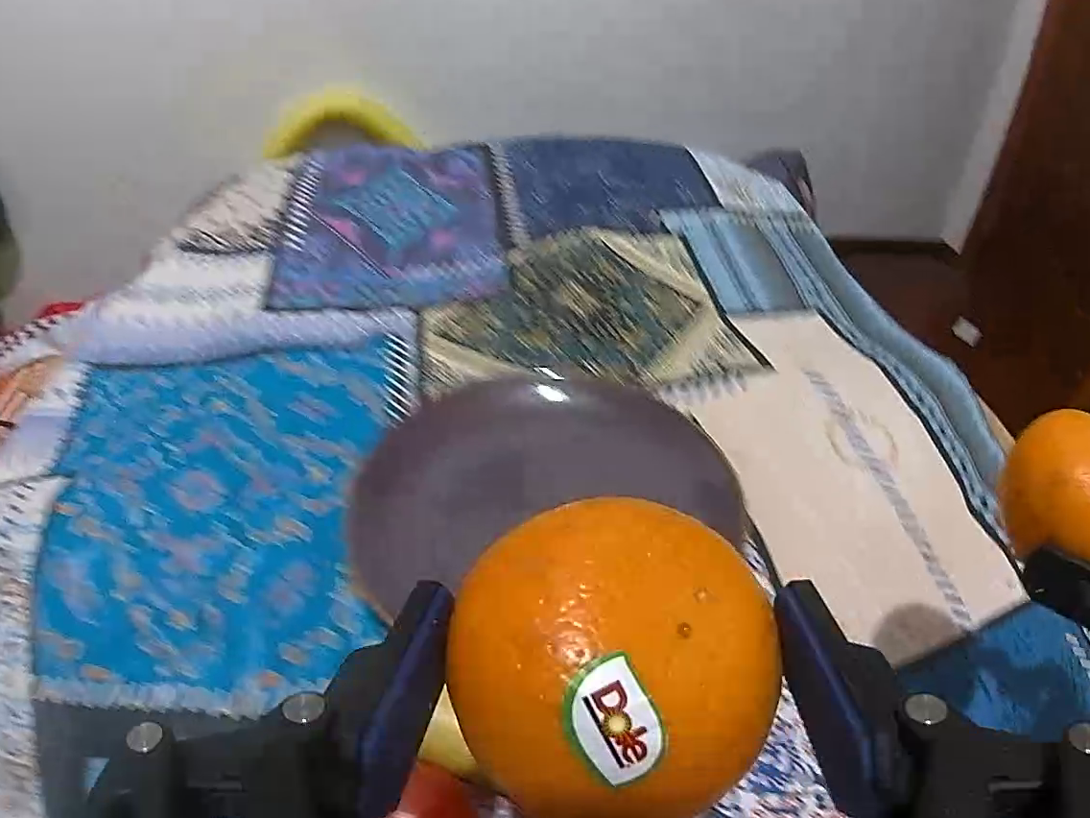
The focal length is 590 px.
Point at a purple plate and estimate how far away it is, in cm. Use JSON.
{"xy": [462, 464], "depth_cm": 30.7}
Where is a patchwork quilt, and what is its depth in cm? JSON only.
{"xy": [231, 473], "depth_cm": 27.6}
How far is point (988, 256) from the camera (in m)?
1.767
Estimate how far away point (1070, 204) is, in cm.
137.8
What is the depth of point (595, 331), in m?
0.413
